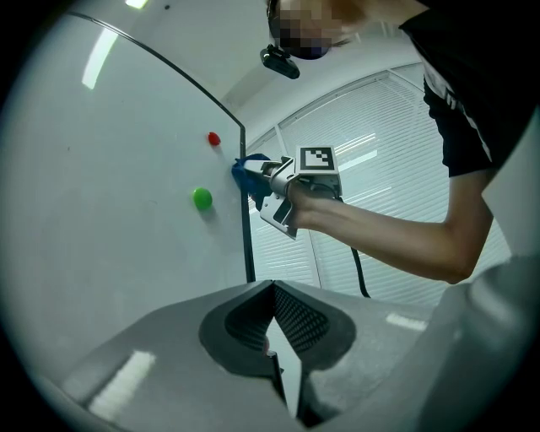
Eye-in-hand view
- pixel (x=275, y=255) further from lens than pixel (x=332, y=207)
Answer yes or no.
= Yes.
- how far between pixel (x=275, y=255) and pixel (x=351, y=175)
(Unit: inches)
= 24.7
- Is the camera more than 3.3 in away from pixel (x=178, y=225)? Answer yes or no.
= Yes.
